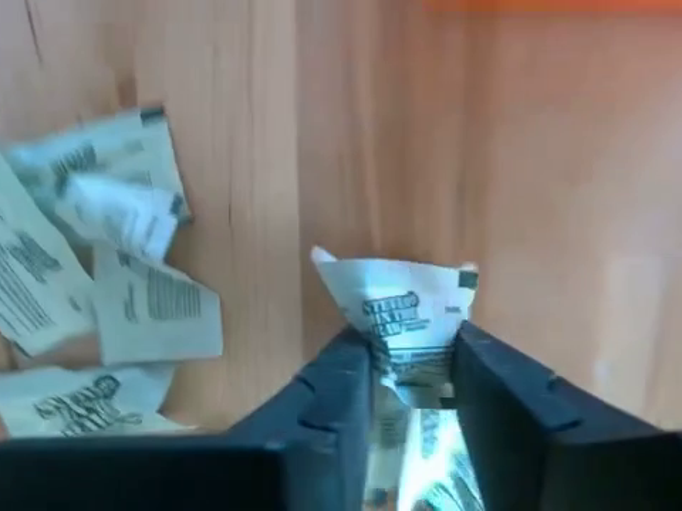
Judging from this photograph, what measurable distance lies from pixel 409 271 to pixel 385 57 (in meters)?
0.062

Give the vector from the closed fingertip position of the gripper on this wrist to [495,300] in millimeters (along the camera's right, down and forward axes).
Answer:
(27, -6, 24)

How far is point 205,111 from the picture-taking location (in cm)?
13.1

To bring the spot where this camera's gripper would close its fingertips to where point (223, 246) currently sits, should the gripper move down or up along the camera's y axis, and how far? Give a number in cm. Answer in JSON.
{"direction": "up", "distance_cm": 2.2}

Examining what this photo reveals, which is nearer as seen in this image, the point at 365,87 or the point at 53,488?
the point at 53,488

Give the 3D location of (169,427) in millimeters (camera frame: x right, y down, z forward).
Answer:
(-53, 54, 146)

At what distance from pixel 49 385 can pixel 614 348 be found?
0.172 m

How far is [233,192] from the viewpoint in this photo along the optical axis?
134mm

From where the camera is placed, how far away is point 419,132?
0.126 metres

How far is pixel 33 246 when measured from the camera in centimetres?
13.9

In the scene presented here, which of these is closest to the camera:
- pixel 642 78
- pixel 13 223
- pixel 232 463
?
pixel 232 463

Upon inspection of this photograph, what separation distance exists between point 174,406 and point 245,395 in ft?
0.076

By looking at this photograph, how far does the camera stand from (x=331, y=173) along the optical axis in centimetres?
13.0

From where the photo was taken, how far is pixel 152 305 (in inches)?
5.44

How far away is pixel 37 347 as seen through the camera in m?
0.144

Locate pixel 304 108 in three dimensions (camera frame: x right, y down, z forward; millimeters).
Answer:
(-10, -40, 128)

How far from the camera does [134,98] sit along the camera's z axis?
0.132 m

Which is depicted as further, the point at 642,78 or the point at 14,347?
the point at 14,347

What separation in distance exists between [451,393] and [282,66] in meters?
0.095

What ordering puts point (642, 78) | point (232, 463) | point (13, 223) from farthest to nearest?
point (13, 223) > point (642, 78) > point (232, 463)

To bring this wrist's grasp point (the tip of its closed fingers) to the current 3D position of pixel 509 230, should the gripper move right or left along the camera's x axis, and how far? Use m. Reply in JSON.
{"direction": "right", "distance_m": 0.030}

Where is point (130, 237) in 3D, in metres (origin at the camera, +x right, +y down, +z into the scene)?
(-0.059, -0.005, 0.135)

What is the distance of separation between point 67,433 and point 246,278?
76 millimetres

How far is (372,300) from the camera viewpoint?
96 mm

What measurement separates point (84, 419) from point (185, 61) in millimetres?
111

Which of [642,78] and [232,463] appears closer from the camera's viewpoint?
[232,463]

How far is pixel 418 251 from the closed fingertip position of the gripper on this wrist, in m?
0.031
